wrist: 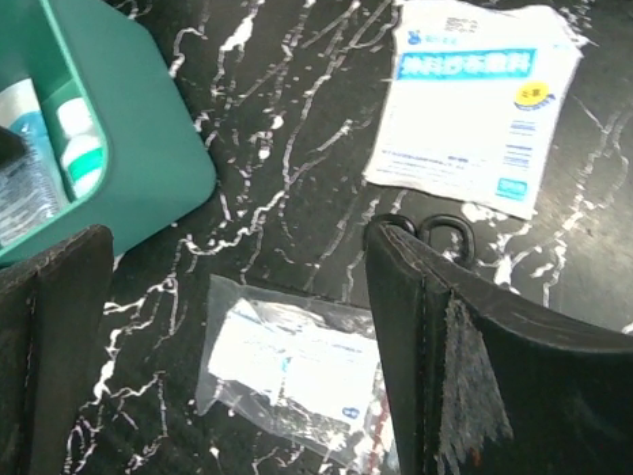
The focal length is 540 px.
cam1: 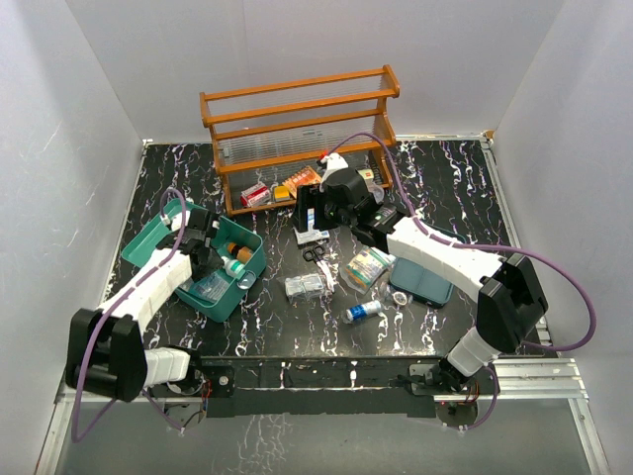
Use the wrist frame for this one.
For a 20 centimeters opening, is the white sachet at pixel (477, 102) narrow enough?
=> yes
